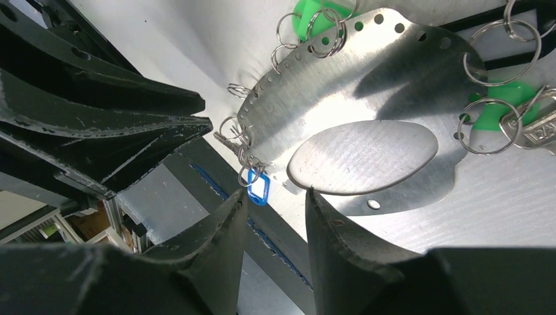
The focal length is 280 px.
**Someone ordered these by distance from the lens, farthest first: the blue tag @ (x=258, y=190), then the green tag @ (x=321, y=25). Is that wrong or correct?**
correct

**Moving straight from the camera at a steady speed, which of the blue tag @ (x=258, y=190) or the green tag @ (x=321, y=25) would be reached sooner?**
the green tag

